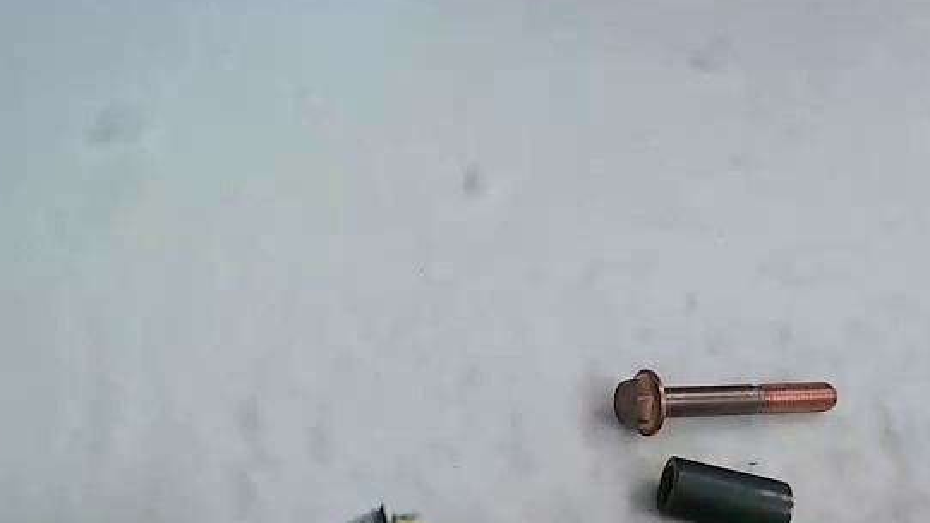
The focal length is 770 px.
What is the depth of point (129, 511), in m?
0.236
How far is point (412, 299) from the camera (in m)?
0.287
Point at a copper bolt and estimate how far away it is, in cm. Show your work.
Position in the image: (647, 402)
Endpoints: (614, 399), (792, 413)
Span in pixels = √((792 - 614)² + (413 - 399)²) = 179 px
Real span ≈ 6.0 cm
Depth = focal length × real span / span in pixels = 770 × 6.0 / 179 = 25.8 cm
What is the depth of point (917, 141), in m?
0.350
